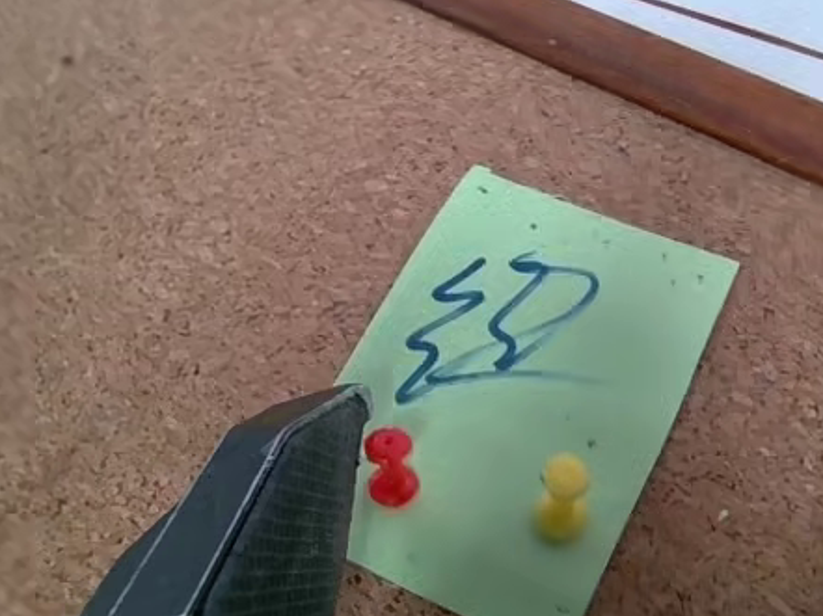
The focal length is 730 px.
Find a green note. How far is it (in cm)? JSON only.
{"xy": [542, 326], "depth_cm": 12.5}
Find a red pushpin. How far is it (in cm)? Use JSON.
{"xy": [393, 484], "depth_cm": 11.0}
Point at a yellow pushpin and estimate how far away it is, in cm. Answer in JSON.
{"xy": [563, 505], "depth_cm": 10.9}
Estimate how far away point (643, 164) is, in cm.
14.3
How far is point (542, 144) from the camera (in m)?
0.15
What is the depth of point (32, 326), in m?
0.13
